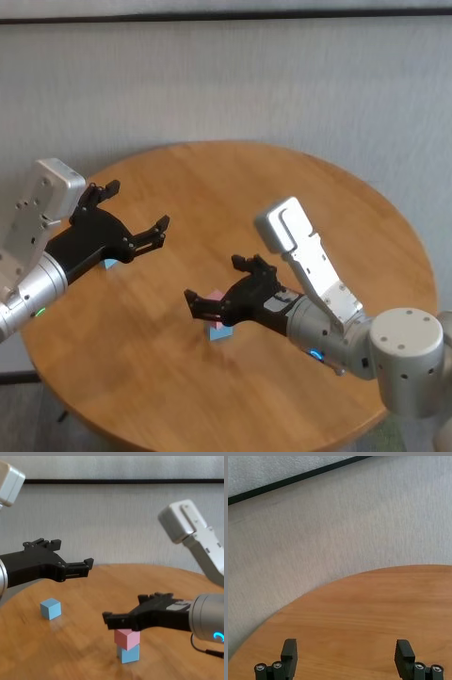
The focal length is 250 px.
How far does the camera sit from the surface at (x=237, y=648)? About 49.3 centimeters.
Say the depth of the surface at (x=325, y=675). About 35.5 centimeters.
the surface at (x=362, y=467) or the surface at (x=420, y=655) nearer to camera The surface at (x=420, y=655).
